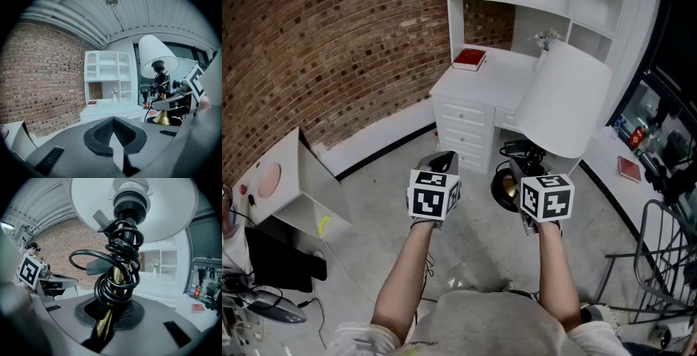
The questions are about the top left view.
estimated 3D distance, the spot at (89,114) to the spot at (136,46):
86.6 inches.
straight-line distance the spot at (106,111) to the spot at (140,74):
56.9 inches.
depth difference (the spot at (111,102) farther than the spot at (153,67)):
40.4 inches.
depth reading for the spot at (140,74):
58.1 inches.
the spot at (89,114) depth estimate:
25.4 inches.
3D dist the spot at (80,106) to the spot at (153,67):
53.3 inches.
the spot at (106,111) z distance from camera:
29.9 inches.
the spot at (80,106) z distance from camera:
42.2 inches.
